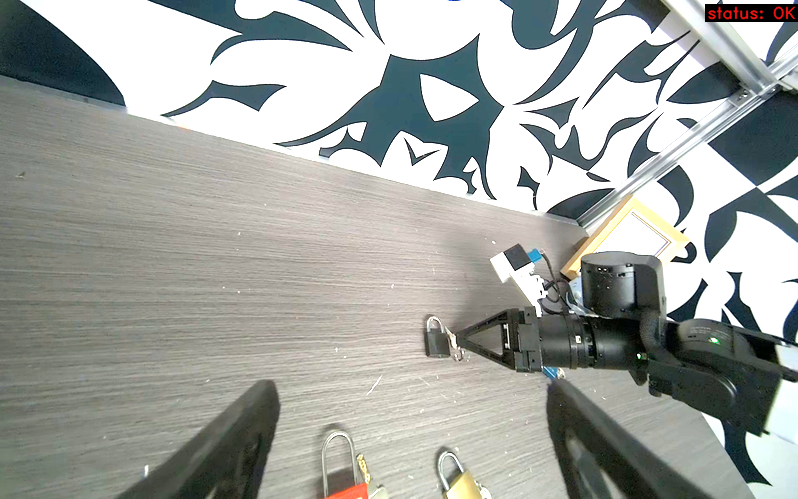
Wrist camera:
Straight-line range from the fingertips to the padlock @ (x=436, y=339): 0.288 meters.
